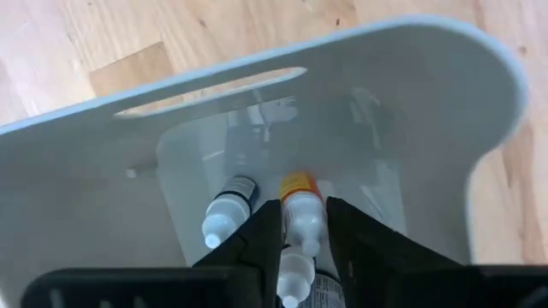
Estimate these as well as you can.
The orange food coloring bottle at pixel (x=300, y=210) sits 1.2 cm from the gripper's fingertips.
